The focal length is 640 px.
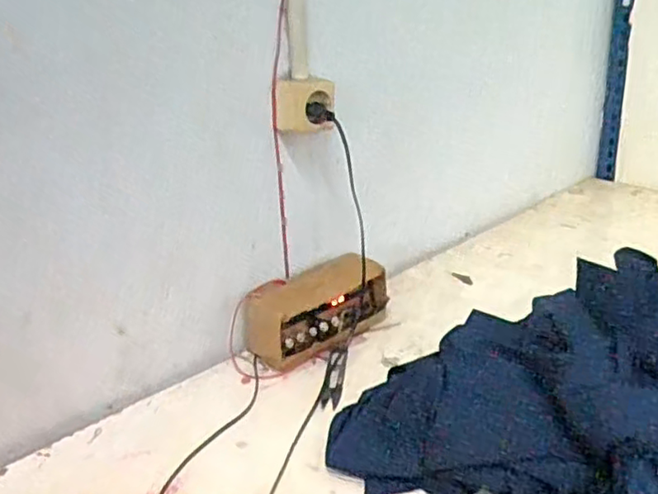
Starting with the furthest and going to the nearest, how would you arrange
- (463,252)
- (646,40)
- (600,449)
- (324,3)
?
(646,40) > (463,252) > (324,3) > (600,449)

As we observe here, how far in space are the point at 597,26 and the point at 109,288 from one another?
37.00 inches

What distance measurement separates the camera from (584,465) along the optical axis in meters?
0.55

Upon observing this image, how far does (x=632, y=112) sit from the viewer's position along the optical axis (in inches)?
46.49

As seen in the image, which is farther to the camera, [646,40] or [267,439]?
[646,40]

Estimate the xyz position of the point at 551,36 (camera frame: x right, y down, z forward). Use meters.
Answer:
(0.367, -0.347, 1.084)

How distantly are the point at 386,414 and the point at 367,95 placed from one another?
41.6cm

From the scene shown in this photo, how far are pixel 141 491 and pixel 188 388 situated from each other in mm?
154

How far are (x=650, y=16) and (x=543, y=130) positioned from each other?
25.1 centimetres

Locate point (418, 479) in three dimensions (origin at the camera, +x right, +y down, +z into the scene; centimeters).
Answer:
(8.1, 21.1, 59.0)

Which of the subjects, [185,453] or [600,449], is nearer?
[600,449]

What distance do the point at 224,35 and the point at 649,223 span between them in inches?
30.02

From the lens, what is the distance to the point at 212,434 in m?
0.67

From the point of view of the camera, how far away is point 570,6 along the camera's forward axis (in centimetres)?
108.6

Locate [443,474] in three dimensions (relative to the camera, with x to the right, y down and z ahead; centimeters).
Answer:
(10.3, 20.6, 58.8)

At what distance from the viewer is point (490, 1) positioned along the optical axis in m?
0.97

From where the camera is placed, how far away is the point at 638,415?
550mm

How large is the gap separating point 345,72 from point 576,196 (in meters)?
0.58

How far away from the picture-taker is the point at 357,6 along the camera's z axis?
2.576ft

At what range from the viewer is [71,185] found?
59.4cm

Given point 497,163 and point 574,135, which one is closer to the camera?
point 497,163

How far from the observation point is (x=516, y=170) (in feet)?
3.68

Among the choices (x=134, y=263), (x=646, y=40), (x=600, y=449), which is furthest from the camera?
(x=646, y=40)
